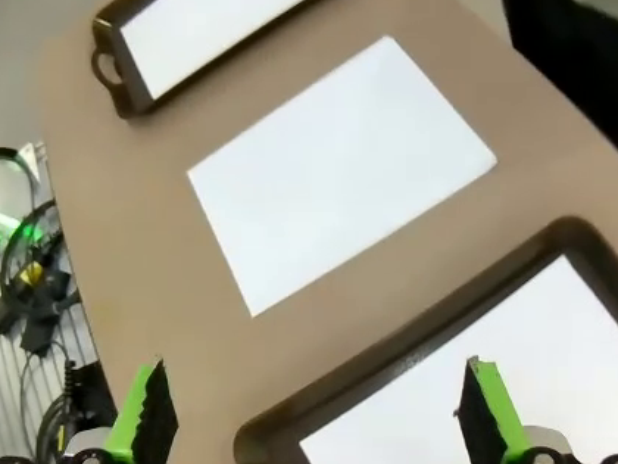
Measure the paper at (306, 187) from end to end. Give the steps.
Actual size ≈ 29.6 cm
Edges: (219, 245), (443, 99)
Size in pixels = sqrt((443 - 219)^2 + (245 - 99)^2) = 267 px
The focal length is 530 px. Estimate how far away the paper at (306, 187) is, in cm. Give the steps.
Distance from the camera = focal length * actual size / size in pixels = 530 * 29.6 / 267 = 58.8 cm
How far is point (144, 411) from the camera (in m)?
0.127
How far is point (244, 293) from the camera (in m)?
0.552
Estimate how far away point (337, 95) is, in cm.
60.9
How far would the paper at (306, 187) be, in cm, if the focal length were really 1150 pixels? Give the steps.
Distance from the camera = focal length * actual size / size in pixels = 1150 * 29.6 / 267 = 127.5 cm
